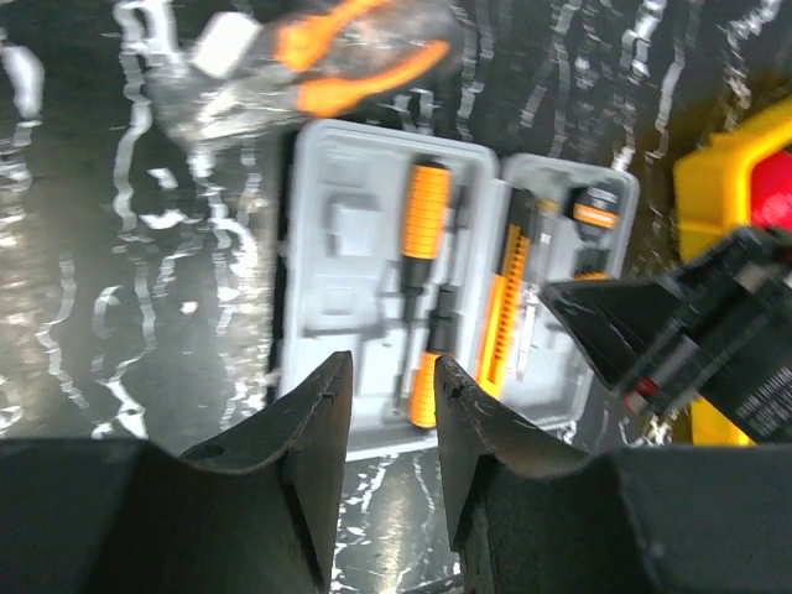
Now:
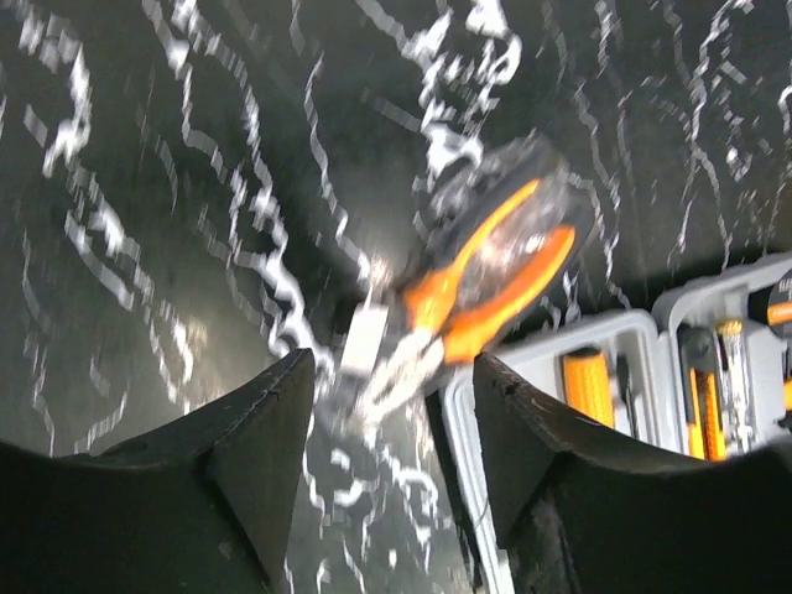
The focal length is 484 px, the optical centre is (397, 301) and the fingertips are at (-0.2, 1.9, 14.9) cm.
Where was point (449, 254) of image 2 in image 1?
[329, 4]
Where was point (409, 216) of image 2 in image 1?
out of view
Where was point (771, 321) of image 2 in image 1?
[575, 216]
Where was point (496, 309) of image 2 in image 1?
[359, 80]
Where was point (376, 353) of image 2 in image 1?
[230, 71]
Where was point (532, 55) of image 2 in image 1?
out of view
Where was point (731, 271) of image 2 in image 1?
[558, 161]
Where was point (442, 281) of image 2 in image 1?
[315, 23]
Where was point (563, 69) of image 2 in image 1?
out of view
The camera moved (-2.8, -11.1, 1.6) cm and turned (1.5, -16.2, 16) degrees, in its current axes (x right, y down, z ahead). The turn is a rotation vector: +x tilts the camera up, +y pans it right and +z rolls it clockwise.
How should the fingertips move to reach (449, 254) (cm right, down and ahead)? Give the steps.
Same point in image 1: (329, 4)
Lens distortion: small
Corrected for the turn = (329, 4) rotated by (-1.5, 16.2, -16) degrees = (390, 38)
Disparity in y = 38 − 254 = -216 px
Pixels from centre = 38 − 301 = -263 px
Depth = (focal length × move down − pixels from centre × move ahead) / disparity = (484 × (-11.1) − (-263) × 1.6) / (-216) = (-5372.4 − (-420.8)) / (-216) = -4951.6 / (-216) = 22.9 cm
Right of the camera = (x − centre x) × depth / focal length = (449 − 397) × 22.9 / 484 = 2.5 cm
Down from the camera = (y − centre y) × depth / focal length = (254 − 301) × 22.9 / 484 = -2.2 cm
From the fingertips = (right, down, depth) − fingertips = (2.5, -2.2, 22.9) − (-0.2, 1.9, 14.9) = (2.7, -4.1, 8.0) cm
Would the fingertips close on that exact spot? no
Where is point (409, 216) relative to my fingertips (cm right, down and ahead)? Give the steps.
Same point in image 1: out of view, so can't triangulate
Estimated depth ≈ 23.5 cm
Right of the camera = (x − centre x) × depth / focal length = (409 − 397) × 23.5 / 484 = 0.6 cm
Down from the camera = (y − centre y) × depth / focal length = (216 − 301) × 23.5 / 484 = -4.1 cm
From the fingertips = (right, down, depth) − fingertips = (0.6, -4.1, 23.5) − (-0.2, 1.9, 14.9) = (0.8, -6.0, 8.6) cm
Would the fingertips close on that exact spot? no
